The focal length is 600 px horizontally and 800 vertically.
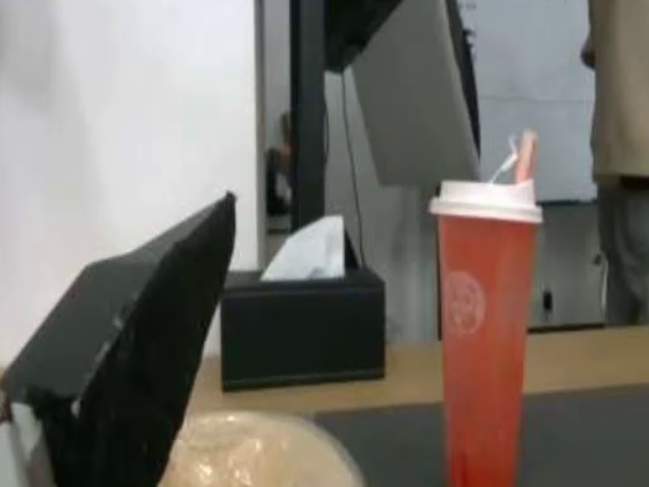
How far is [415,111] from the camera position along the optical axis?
1910mm

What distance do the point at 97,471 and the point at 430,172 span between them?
1.92 meters

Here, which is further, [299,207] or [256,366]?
[299,207]

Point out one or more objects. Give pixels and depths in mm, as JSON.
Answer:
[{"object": "cup", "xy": [486, 344], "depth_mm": 440}]

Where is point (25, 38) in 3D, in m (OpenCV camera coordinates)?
(-0.389, -0.203, 0.846)

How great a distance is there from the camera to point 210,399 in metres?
0.70

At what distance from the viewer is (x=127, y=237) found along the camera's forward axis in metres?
0.86

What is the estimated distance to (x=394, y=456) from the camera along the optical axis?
542 mm

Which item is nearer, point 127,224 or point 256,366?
point 256,366

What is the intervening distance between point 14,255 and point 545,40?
2457 mm

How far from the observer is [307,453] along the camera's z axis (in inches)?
15.94

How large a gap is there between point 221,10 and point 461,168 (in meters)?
1.16

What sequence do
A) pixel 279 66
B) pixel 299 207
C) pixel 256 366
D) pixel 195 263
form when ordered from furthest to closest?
pixel 279 66, pixel 299 207, pixel 256 366, pixel 195 263

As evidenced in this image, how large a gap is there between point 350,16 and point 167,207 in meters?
0.38

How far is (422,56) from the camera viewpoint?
1804mm

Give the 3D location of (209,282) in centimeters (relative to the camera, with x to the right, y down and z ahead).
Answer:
(-2.2, 0.6, 12.3)

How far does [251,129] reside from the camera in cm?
86.6

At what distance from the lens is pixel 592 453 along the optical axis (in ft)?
1.70
